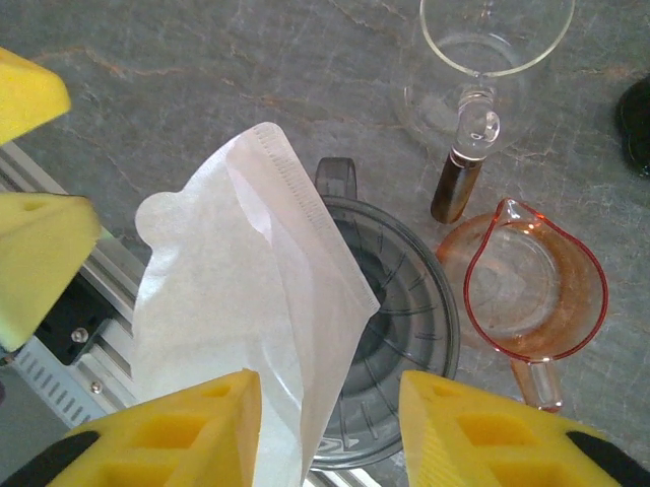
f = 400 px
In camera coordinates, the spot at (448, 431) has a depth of 64 mm.
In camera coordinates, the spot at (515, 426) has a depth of 68 mm.
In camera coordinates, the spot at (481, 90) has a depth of 216 mm.
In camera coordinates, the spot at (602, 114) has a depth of 292 mm.
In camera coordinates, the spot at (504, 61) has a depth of 307 mm.
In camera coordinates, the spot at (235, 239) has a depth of 123 mm.
